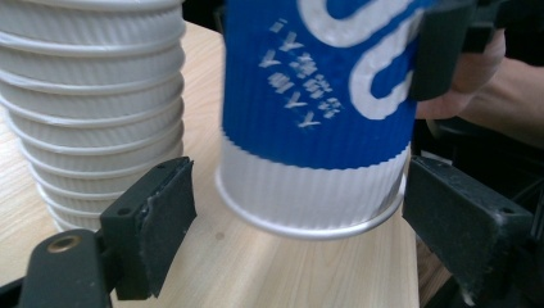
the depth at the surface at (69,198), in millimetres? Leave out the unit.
137
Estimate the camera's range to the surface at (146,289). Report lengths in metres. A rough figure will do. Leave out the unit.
0.07
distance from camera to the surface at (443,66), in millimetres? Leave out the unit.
69
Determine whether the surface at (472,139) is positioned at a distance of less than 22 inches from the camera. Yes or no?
yes
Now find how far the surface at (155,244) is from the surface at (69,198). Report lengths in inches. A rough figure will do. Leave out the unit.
4
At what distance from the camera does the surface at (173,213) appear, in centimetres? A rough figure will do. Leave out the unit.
8
